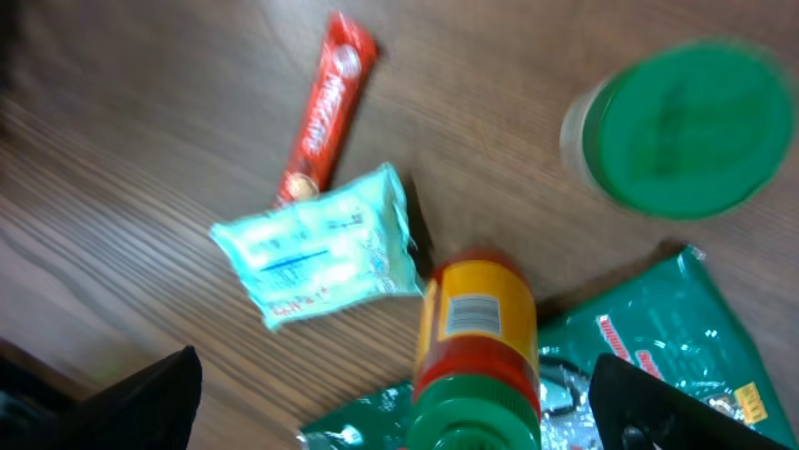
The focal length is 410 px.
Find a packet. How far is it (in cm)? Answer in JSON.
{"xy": [317, 251], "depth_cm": 24.8}
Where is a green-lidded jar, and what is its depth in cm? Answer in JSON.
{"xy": [676, 133], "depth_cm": 15.2}
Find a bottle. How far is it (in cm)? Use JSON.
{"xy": [476, 379], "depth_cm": 12.7}
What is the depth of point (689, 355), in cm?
22.5
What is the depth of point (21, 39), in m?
0.303
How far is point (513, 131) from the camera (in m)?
0.244
